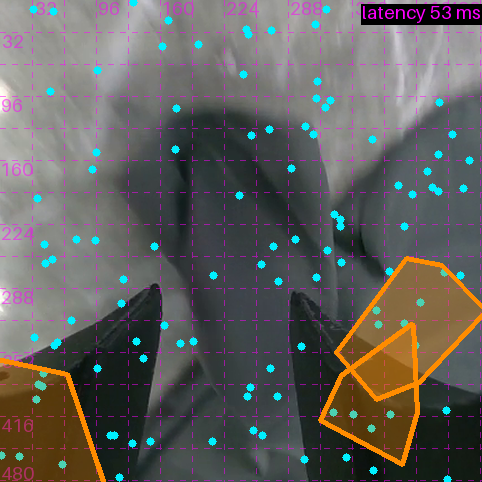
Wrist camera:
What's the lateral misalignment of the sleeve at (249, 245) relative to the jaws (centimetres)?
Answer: 0.9 centimetres right
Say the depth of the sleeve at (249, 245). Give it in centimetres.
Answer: Approximately 21.3 centimetres
